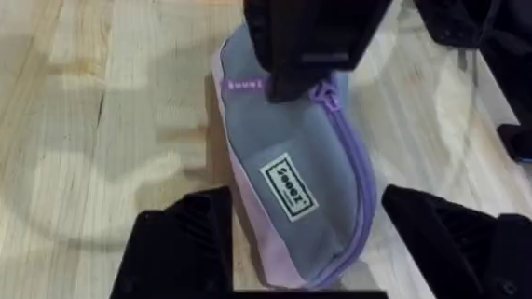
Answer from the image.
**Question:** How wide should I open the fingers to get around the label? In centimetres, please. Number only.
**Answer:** 2.0

